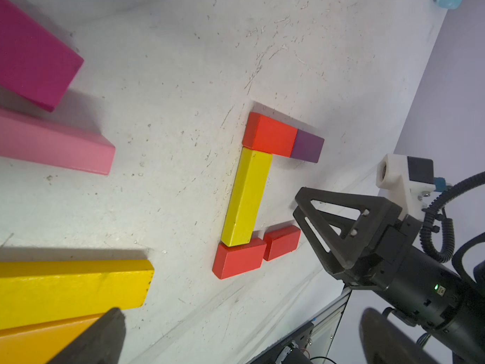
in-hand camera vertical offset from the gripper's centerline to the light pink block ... Up 6.2 centimeters
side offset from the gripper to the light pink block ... Left 9.1 centimeters
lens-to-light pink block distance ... 9.4 centimeters
